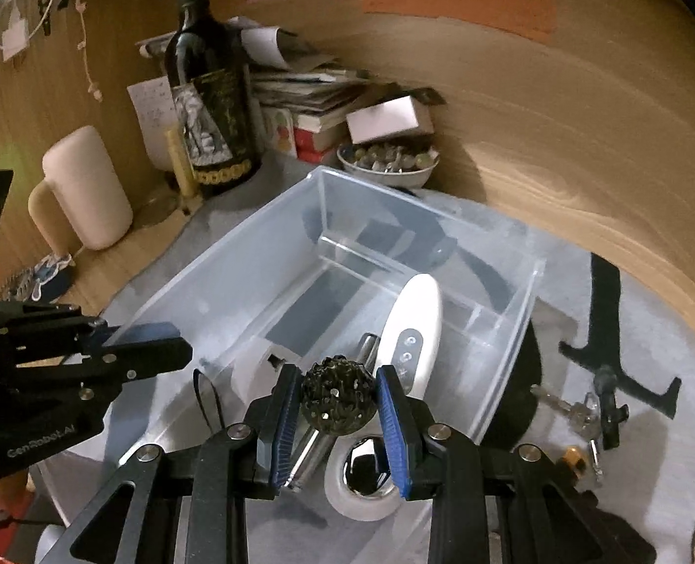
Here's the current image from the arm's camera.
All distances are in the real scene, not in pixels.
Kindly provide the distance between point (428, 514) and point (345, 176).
215 mm.
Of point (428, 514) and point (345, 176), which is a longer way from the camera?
Point (345, 176).
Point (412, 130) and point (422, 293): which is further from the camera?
Point (412, 130).
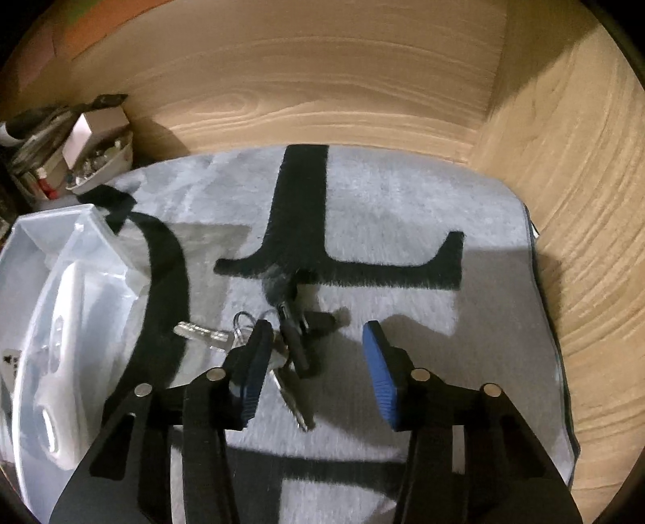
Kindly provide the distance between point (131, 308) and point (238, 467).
125 mm.
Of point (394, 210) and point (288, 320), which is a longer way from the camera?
Point (394, 210).
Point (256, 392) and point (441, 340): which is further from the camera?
Point (441, 340).
